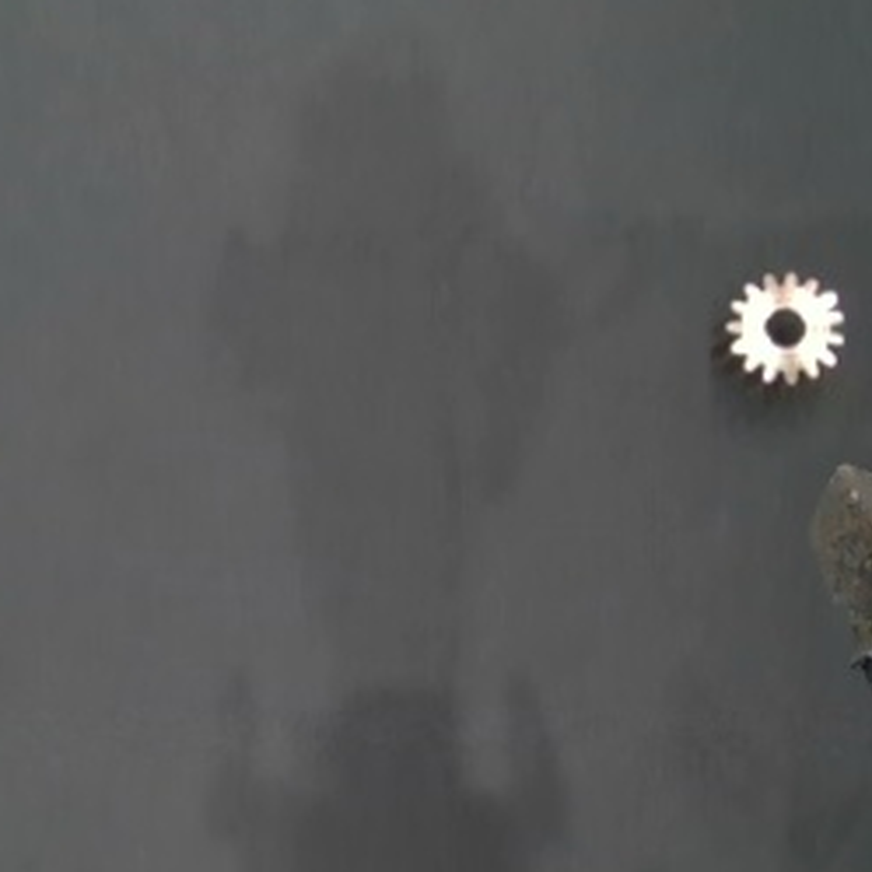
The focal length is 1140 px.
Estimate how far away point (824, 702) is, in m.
0.42
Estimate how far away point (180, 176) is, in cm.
46.9
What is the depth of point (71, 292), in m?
0.47
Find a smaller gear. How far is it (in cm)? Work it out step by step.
Pixel: (786, 330)
Endpoints: (726, 329), (838, 329)
Apparent span = 838 - 726 = 112 px
Actual span: about 4.0 cm
Depth = focal length * actual span / apparent span = 1140 * 4.0 / 112 = 40.7 cm
